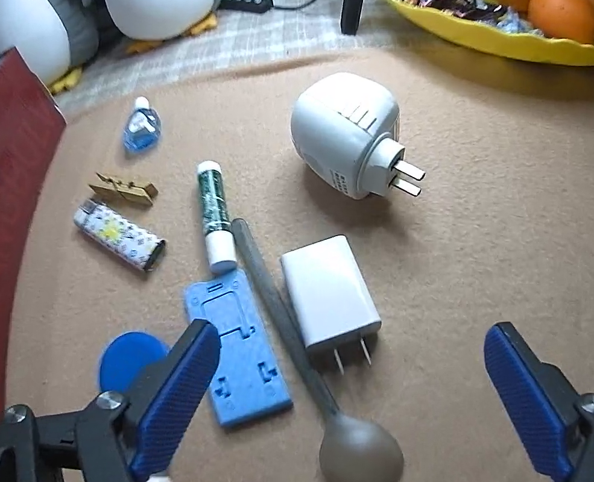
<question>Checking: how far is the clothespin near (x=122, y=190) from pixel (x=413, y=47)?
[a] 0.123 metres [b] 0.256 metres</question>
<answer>b</answer>
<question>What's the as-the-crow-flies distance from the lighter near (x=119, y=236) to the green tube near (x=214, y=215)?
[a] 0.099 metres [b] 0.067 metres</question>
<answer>b</answer>
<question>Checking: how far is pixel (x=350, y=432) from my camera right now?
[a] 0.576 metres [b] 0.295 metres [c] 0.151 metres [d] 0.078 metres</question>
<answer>c</answer>
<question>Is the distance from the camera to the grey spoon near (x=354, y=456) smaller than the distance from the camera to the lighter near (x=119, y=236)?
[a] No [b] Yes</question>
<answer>b</answer>
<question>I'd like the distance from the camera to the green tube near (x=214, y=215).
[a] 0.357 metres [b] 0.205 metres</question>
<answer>b</answer>
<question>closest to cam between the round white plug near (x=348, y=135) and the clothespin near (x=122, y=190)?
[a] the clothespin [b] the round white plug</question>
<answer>b</answer>
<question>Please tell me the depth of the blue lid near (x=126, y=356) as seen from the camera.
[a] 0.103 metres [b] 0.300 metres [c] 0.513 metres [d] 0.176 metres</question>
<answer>d</answer>
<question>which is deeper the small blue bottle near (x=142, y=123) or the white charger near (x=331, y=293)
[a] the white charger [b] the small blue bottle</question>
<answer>b</answer>
